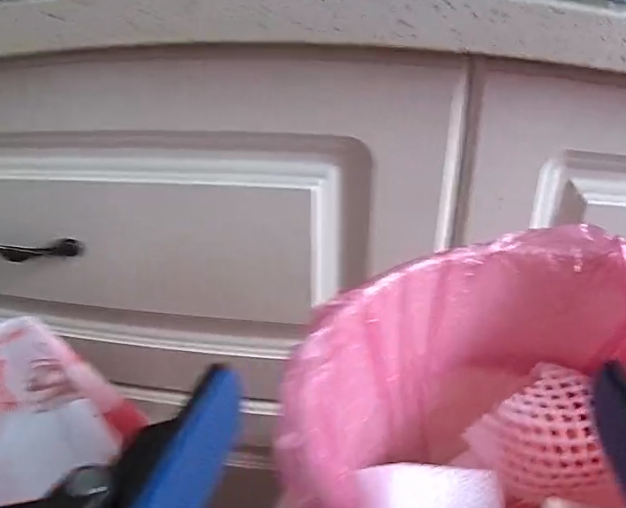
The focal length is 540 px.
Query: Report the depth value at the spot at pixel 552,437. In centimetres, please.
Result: About 25.3cm from the camera.
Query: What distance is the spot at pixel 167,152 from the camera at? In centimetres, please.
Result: Roughly 38.7cm.
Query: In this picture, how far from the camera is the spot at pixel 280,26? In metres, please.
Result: Roughly 0.301m from the viewpoint.
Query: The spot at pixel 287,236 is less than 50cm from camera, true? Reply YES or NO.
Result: YES
